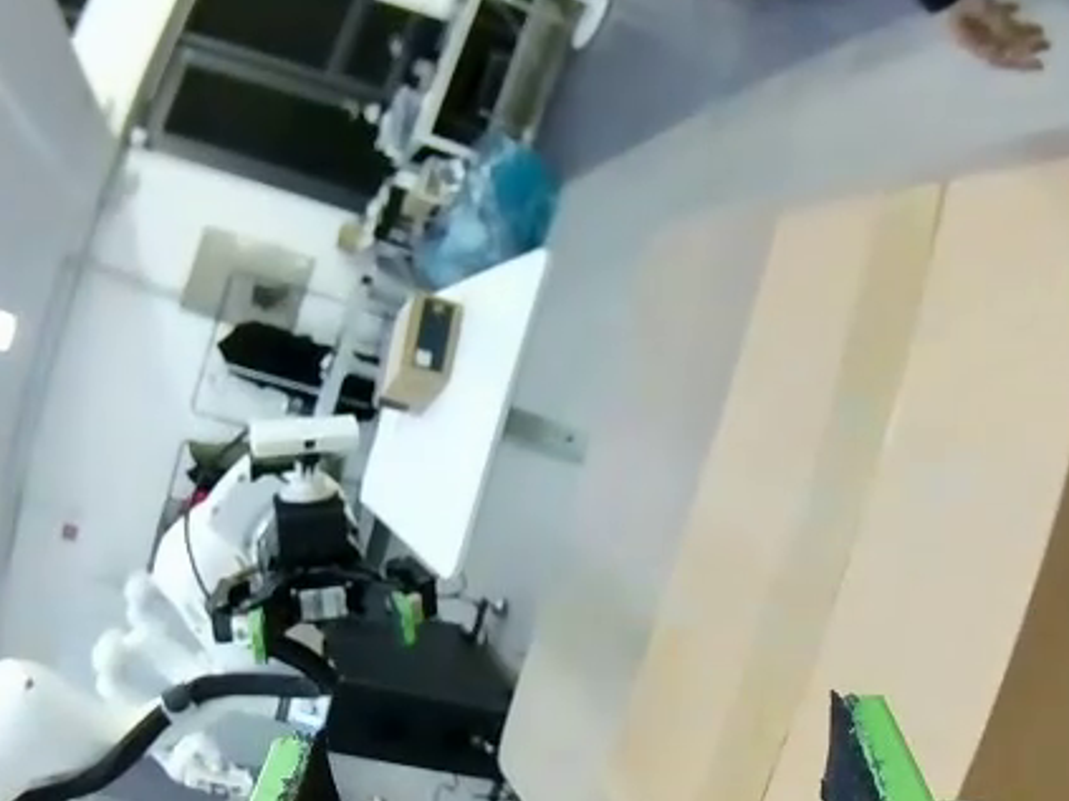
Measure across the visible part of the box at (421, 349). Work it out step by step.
Actual size ≈ 27.8 cm
Endpoints: (406, 411), (434, 296)
Size in pixels = sqrt((434 - 406)^2 + (411 - 296)^2) = 118 px
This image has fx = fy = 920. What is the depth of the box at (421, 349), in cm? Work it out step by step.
Distance from the camera = focal length * actual size / size in pixels = 920 * 27.8 / 118 = 216.7 cm
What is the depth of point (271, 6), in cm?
525.5
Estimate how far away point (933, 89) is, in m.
1.84
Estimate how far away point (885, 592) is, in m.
0.35
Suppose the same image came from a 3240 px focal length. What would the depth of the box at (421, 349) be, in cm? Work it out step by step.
Distance from the camera = focal length * actual size / size in pixels = 3240 * 27.8 / 118 = 763.3 cm
